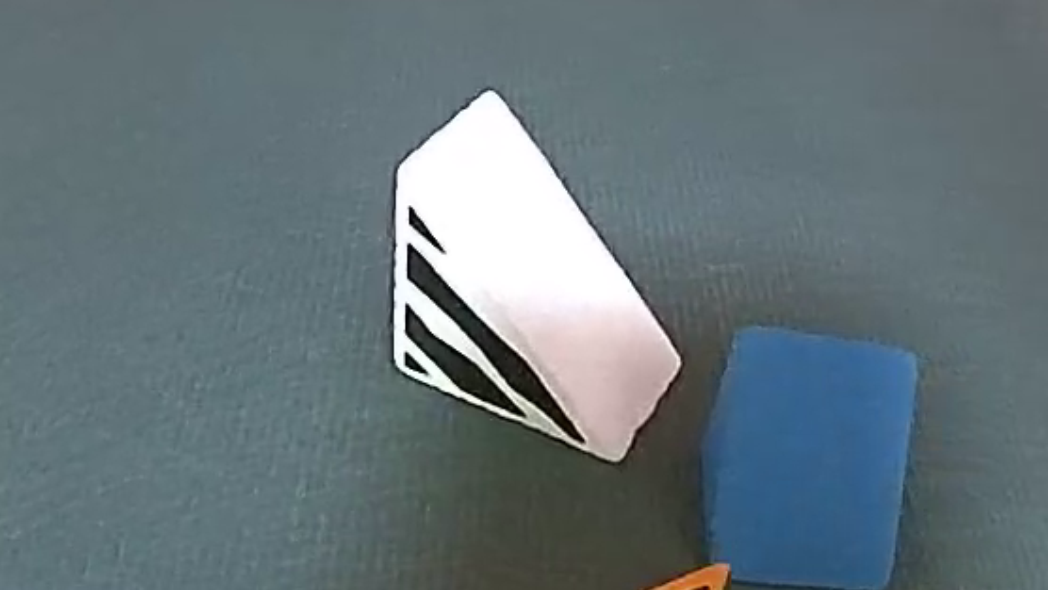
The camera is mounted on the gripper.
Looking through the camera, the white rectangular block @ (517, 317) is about 18.2 centimetres away.
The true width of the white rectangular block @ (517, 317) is 3.9 centimetres.
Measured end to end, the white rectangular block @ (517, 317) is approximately 5.8 centimetres.
